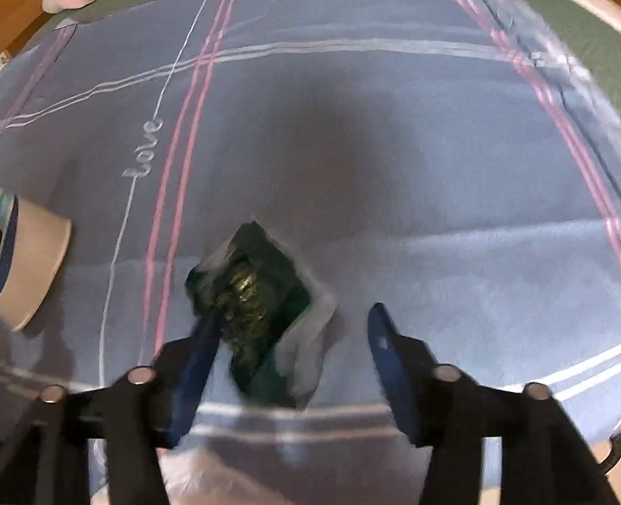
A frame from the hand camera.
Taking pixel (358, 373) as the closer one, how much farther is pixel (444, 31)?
12.4 cm
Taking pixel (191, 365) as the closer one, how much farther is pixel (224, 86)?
17.1 cm
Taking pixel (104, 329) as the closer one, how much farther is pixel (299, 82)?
8.0 cm
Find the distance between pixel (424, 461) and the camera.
13.5 cm
